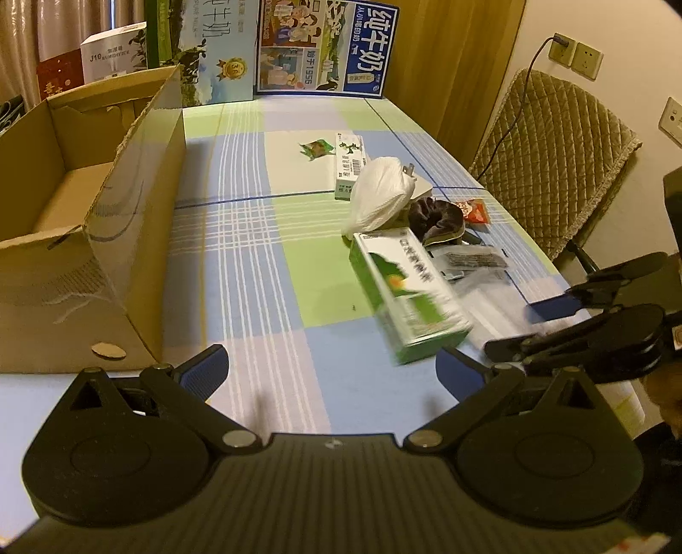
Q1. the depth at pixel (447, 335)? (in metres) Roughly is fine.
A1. 0.22 m

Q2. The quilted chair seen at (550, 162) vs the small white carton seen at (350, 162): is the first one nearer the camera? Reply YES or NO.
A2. NO

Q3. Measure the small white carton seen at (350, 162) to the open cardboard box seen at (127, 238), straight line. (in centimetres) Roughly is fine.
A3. 29 cm

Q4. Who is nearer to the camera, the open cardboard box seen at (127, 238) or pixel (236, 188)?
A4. the open cardboard box seen at (127, 238)

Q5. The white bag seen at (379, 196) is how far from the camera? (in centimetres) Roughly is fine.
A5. 28 cm

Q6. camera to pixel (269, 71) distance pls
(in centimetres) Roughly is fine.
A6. 54 cm

